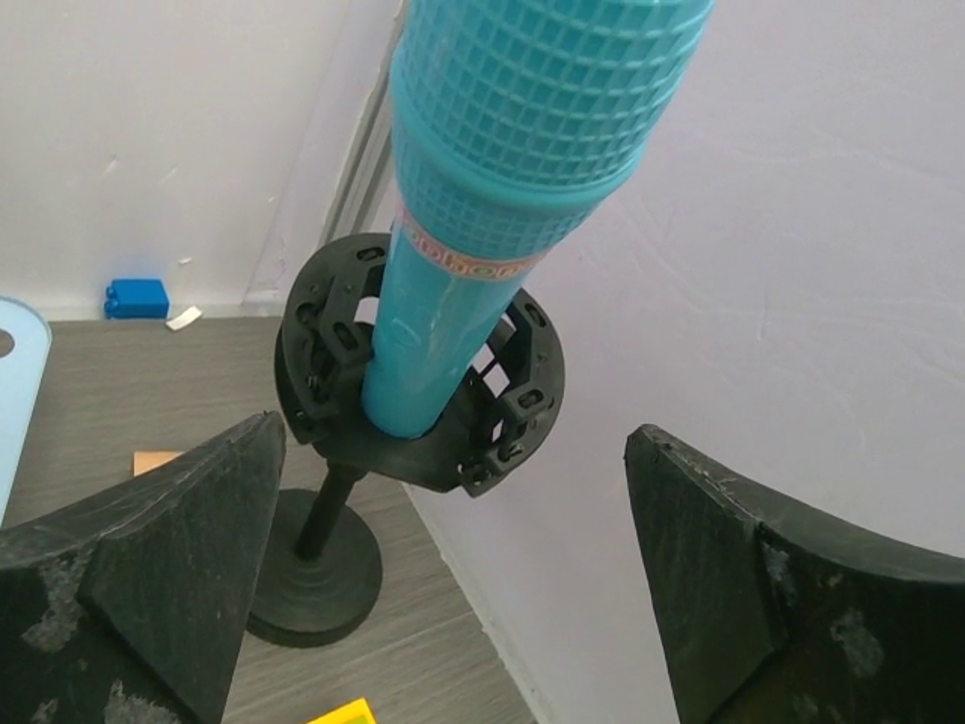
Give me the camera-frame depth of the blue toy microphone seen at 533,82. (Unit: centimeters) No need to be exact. 9 centimeters.
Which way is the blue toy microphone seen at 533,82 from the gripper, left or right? Right, I think.
